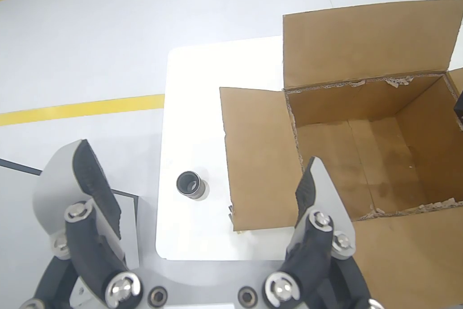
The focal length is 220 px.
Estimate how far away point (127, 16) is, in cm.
161.4
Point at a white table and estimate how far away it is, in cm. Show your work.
Location: (191, 102)
Edge pixels: (220, 42), (224, 260)
Apparent span = √((224 − 220)² + (260 − 42)²) = 218 px
Physical span ≈ 58.4 cm
Distance from the camera = focal length × physical span / apparent span = 220 × 58.4 / 218 = 58.9 cm
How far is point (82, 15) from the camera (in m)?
1.68
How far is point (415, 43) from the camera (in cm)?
33.2
